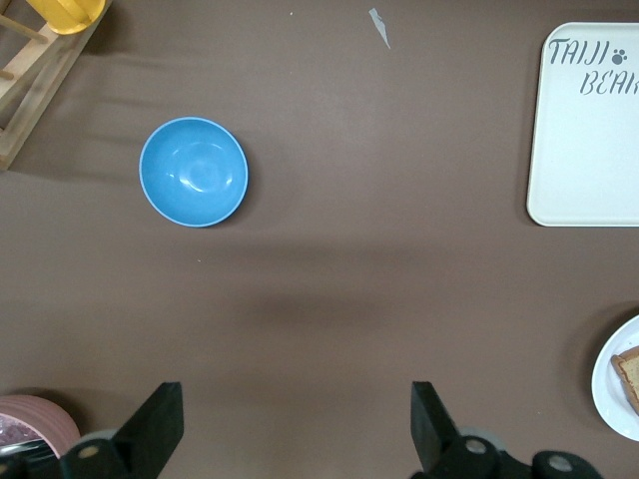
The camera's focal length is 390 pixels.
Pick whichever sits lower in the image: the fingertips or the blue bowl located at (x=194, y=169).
the fingertips

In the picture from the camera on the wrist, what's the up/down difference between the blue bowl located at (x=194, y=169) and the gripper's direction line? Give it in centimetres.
13.1 cm up

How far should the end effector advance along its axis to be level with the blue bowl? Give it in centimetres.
36.2 cm

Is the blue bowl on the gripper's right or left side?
left

